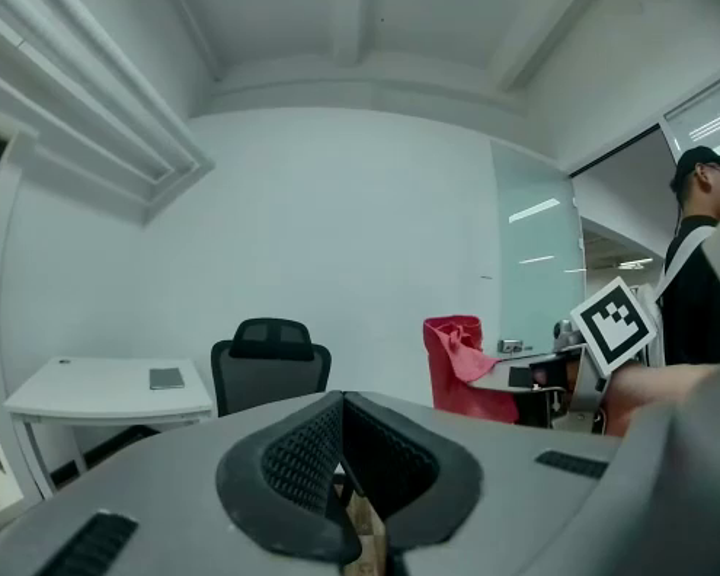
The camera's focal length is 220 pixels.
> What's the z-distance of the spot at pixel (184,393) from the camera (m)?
approx. 0.691 m
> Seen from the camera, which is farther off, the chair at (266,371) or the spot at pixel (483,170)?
the spot at pixel (483,170)
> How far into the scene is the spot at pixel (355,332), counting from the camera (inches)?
approx. 47.4 in
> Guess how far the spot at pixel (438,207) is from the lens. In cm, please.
approx. 129.4 cm
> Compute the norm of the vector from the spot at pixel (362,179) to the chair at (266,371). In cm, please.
approx. 118.0 cm
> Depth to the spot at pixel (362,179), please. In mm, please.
approx. 1260 mm
